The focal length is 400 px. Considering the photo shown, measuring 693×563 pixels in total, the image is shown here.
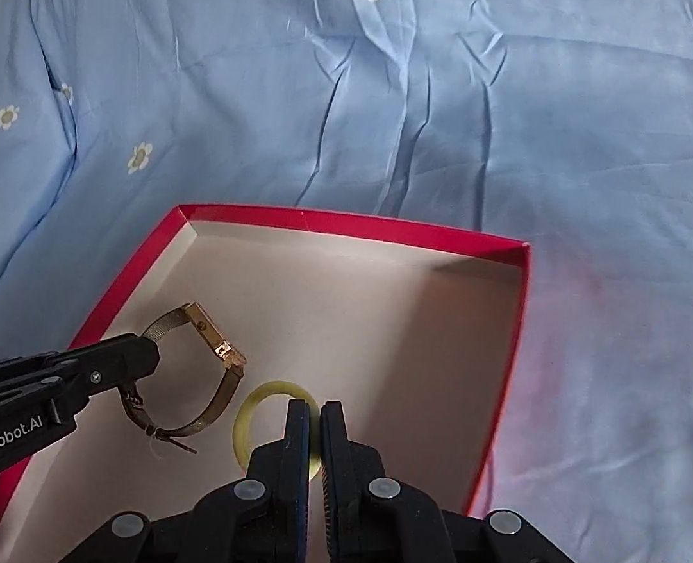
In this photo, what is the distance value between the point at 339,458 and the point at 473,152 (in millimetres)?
205

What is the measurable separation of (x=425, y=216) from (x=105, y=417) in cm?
21.6

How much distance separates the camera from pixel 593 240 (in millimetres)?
165

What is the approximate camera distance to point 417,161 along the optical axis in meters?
0.26

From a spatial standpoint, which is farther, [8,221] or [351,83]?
[8,221]

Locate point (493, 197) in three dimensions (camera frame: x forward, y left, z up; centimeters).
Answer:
(20.2, -8.1, 4.7)

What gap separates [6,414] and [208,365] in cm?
11.2

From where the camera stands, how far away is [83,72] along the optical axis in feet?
1.47

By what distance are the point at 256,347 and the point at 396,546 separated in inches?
5.34

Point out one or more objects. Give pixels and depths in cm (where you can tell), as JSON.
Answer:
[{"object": "sheet", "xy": [493, 61], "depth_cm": 25.5}, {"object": "yellow-green ring", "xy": [246, 415]}, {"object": "box", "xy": [506, 356]}]

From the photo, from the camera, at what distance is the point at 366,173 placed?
0.28m

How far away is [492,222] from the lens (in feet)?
0.65

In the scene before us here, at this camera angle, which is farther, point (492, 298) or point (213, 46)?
point (213, 46)

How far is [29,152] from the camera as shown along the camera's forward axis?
0.46 meters

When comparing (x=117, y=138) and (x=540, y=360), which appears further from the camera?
(x=117, y=138)

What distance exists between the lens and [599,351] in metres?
0.14

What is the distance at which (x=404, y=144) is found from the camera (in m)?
0.28

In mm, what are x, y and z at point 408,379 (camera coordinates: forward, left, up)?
(156, -25, -40)
